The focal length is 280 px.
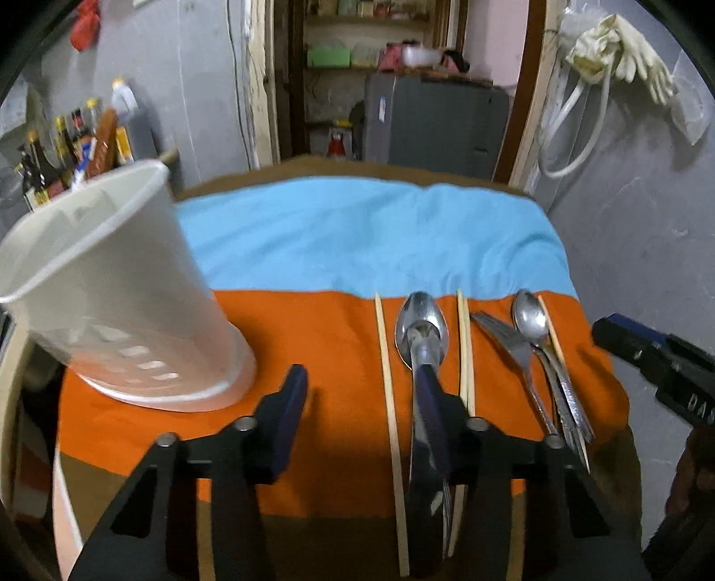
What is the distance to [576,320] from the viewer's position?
0.20 metres

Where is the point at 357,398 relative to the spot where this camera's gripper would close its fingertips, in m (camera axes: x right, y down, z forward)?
(0.000, 0.022, 0.023)

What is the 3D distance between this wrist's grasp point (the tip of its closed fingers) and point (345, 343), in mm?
48

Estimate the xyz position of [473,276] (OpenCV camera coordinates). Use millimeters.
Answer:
(99, -22, 223)

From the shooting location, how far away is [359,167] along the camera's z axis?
0.32 m

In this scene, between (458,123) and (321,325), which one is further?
(458,123)

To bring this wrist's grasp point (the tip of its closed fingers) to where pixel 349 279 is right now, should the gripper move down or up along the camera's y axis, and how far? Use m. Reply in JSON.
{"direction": "up", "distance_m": 0.052}

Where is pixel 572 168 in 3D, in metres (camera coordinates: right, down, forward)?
(0.549, -0.342, 0.481)

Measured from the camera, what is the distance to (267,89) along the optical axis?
451mm

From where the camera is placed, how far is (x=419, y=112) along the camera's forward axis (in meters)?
0.78

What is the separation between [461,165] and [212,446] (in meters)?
1.17

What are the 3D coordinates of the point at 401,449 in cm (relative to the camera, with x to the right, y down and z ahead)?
(2.3, 8.1, 13.4)

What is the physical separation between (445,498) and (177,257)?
0.522 ft

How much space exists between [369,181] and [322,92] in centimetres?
163.2

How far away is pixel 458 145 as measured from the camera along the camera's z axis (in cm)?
88.9

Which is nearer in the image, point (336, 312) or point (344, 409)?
point (344, 409)

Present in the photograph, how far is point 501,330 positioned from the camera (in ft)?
0.61

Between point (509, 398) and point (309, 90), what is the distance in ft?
6.18

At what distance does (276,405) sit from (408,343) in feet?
0.34

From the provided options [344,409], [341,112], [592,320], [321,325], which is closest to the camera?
[344,409]

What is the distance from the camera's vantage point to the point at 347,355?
172 millimetres

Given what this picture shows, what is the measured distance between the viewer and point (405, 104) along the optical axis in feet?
2.47

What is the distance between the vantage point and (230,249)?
0.709 feet

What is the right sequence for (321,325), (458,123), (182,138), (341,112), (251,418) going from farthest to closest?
(341,112)
(458,123)
(182,138)
(321,325)
(251,418)

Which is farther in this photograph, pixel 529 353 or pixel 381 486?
pixel 529 353

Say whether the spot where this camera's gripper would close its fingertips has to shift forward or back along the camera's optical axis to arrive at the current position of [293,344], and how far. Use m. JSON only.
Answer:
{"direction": "forward", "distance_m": 0.044}

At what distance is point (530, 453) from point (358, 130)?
1576 millimetres
